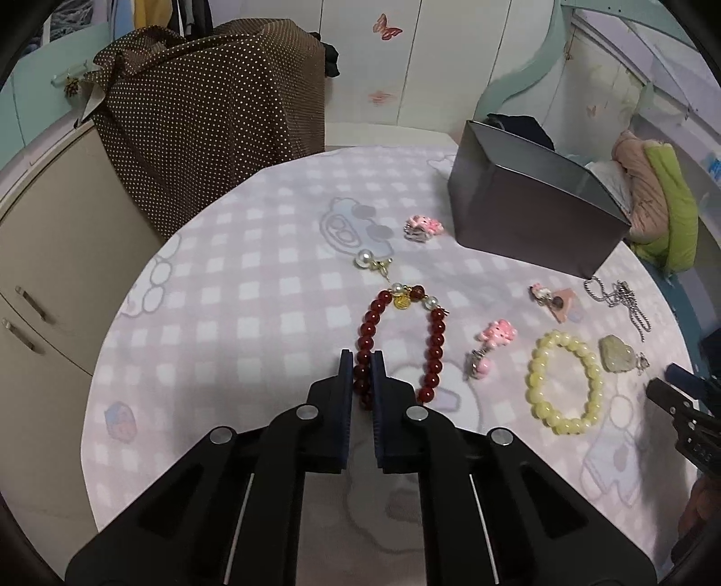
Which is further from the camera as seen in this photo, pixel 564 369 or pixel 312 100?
pixel 312 100

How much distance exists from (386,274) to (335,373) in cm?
6.8

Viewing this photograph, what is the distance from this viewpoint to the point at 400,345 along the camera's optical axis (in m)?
0.139

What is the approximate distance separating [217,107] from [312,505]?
0.604m

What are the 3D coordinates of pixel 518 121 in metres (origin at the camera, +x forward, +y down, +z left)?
(0.935, -0.764, -0.715)

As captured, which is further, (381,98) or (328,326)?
(381,98)

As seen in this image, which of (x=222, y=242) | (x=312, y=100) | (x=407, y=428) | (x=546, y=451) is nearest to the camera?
(x=407, y=428)

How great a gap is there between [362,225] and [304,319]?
0.277 ft

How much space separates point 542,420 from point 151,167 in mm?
821

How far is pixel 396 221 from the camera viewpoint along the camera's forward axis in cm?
19.9

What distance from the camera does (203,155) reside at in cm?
48.0

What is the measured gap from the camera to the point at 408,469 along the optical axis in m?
0.066

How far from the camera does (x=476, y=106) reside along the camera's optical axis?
1045 millimetres

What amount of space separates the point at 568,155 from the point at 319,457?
178.6cm

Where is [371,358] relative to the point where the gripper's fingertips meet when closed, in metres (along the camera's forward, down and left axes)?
(-0.013, -0.005, -0.005)

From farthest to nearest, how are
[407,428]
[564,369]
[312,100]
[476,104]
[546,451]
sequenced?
[476,104], [312,100], [564,369], [546,451], [407,428]

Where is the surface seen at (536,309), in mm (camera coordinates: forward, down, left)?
(161, 13, -120)

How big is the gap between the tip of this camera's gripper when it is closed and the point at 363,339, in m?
0.012

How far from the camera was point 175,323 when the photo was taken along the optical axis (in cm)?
13.1

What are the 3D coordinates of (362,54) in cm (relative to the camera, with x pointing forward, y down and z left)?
(86.0, -100.3, -0.5)

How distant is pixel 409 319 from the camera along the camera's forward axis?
149mm

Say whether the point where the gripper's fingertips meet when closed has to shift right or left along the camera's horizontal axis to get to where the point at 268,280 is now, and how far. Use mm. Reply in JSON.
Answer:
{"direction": "left", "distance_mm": 54}

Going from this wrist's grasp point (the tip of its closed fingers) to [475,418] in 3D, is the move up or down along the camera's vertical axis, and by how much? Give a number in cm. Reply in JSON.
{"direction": "down", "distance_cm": 2.8}

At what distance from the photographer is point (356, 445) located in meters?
0.107

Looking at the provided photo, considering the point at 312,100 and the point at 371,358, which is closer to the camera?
the point at 371,358

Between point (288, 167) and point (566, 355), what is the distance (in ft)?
0.894

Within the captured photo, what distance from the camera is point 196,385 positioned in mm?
114
